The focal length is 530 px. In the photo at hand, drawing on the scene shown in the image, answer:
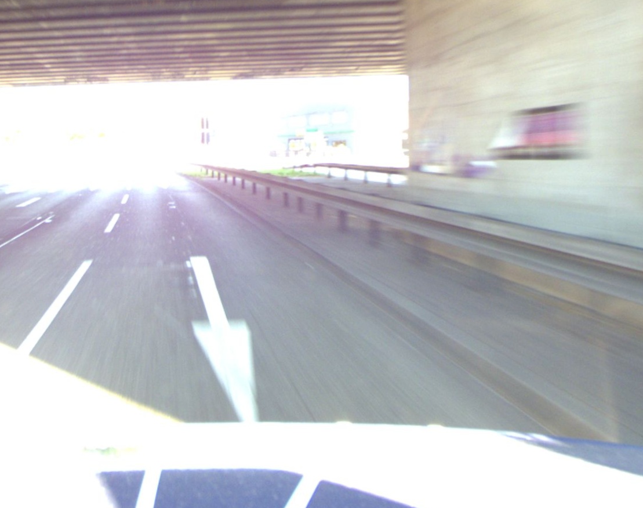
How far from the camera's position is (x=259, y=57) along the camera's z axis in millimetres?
18442

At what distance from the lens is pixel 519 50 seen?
18.2 feet

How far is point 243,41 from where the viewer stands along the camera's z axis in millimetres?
15866

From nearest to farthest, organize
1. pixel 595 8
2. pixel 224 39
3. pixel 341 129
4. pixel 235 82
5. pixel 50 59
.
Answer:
pixel 595 8, pixel 224 39, pixel 50 59, pixel 235 82, pixel 341 129

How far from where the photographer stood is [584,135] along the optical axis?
5.00 m

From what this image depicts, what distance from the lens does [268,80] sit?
25.3 metres

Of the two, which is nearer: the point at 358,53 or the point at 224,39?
the point at 224,39

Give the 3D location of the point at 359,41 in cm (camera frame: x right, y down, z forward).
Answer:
(107, -661, 1675)

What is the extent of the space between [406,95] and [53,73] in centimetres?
1779

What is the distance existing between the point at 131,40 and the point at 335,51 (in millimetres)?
7324

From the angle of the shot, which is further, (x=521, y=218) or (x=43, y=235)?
(x=43, y=235)

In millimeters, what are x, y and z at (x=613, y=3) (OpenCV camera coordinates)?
(2086, -1908, 4522)

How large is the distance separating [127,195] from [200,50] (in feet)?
20.4

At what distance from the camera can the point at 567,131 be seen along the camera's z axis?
5.18 metres

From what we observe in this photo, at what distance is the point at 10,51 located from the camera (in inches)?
574

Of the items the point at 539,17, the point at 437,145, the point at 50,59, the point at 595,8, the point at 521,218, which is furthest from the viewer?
the point at 50,59

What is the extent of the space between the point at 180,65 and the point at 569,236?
1759cm

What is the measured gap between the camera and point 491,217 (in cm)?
624

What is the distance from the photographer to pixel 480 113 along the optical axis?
622cm

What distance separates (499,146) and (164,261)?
486 cm

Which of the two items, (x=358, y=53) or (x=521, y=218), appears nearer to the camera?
(x=521, y=218)

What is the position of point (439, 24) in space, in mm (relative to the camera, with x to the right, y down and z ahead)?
(1363, -2810, 6796)

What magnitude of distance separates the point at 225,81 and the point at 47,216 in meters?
14.0
